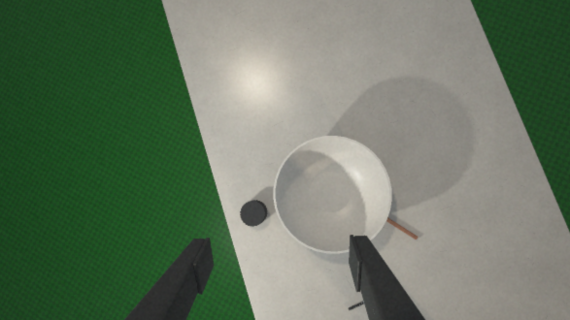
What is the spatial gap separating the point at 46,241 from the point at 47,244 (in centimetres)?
1.5

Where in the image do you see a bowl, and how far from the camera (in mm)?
(332, 193), 451 mm

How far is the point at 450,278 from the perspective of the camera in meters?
0.421

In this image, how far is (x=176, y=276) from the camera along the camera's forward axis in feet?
0.357

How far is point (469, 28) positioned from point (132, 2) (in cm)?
151.3

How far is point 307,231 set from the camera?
0.424 meters

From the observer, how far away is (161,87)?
1.321 m

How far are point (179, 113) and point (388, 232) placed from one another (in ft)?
3.719

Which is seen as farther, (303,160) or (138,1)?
(138,1)

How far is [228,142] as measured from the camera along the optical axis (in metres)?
0.487

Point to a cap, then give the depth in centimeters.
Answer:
[253,212], 45.0 centimeters

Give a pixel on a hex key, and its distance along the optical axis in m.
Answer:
(402,228), 0.431 m

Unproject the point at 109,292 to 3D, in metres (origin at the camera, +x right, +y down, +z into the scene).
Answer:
(-0.801, 0.606, 1.280)

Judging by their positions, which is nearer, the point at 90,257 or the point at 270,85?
the point at 270,85

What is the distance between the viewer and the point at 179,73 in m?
1.314

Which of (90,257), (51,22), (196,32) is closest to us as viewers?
(196,32)

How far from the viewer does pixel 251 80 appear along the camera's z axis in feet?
1.606

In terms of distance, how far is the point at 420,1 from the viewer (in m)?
0.459

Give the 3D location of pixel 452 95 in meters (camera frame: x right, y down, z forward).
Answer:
(0.273, -0.105, 0.440)

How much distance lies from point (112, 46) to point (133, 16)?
17.7cm
